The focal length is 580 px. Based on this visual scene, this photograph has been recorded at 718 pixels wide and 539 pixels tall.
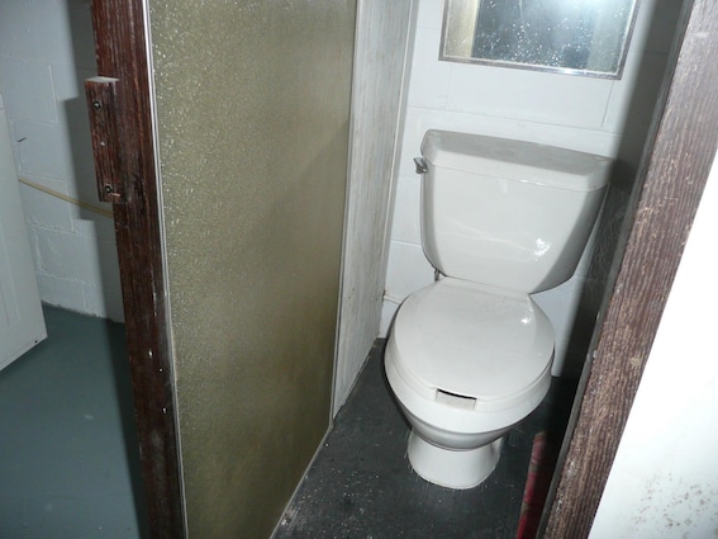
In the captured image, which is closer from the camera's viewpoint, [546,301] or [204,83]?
[204,83]

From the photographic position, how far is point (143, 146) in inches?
25.2

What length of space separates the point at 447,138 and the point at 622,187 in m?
0.51

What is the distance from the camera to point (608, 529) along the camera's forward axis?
2.34 feet

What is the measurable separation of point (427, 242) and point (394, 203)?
0.25 m

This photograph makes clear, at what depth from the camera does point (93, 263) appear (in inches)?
82.4

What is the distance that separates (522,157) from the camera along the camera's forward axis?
157cm

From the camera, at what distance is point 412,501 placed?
1.56 metres

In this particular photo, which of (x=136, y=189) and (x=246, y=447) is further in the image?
(x=246, y=447)

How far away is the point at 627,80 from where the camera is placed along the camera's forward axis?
62.5 inches

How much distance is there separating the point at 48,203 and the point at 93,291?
1.16ft

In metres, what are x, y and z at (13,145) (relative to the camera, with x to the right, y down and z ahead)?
(-1.18, -0.42, 1.96)

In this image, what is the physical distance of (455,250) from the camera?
5.47 feet

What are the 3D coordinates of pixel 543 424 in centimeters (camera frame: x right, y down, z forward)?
(58, 49, 186)

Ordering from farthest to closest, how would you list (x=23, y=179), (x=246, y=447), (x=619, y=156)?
(x=23, y=179) → (x=619, y=156) → (x=246, y=447)

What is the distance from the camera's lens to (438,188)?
1.61m

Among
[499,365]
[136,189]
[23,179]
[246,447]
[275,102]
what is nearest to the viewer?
[136,189]

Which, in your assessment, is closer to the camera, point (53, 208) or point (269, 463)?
point (269, 463)

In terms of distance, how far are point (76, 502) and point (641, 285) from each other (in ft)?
4.79

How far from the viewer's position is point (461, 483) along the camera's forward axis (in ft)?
5.27

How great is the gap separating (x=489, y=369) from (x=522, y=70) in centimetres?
85

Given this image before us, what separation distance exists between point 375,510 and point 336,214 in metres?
0.78

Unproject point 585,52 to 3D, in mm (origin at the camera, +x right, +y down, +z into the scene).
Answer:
(610, -584, 1589)
